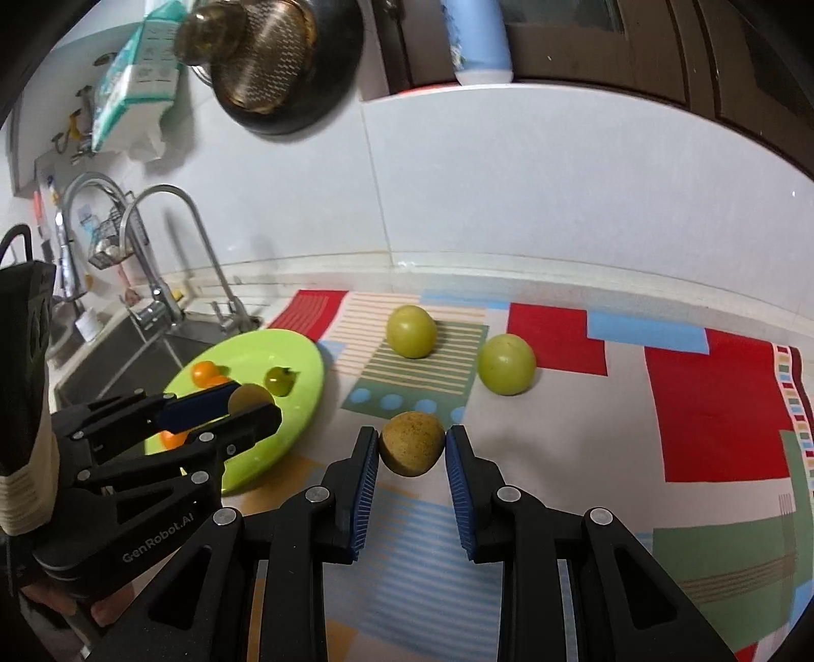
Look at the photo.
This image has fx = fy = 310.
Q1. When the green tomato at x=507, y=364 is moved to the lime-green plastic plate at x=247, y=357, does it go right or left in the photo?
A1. Left

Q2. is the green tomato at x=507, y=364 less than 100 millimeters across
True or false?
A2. True

